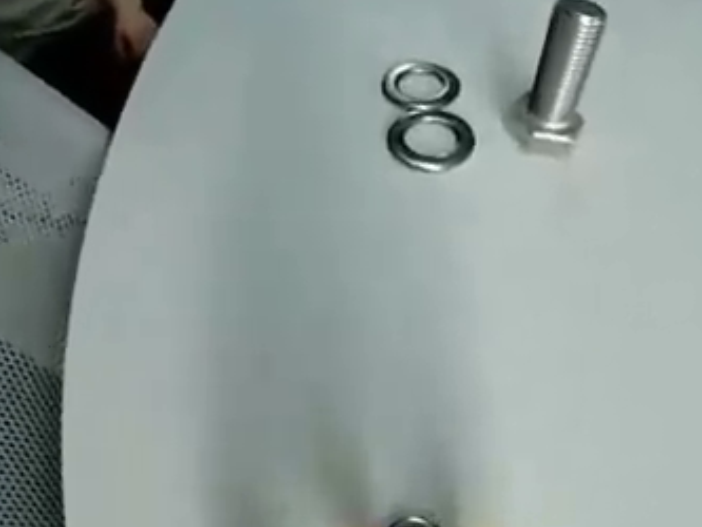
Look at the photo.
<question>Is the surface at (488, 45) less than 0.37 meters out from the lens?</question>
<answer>Yes.</answer>
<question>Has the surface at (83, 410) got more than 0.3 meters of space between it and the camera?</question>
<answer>No.</answer>
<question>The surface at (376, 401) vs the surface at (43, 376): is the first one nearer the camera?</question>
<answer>Yes.</answer>
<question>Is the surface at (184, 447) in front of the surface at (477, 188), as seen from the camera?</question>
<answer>Yes.</answer>
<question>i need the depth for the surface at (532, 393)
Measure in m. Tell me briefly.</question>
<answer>Somewhere near 0.124 meters.</answer>
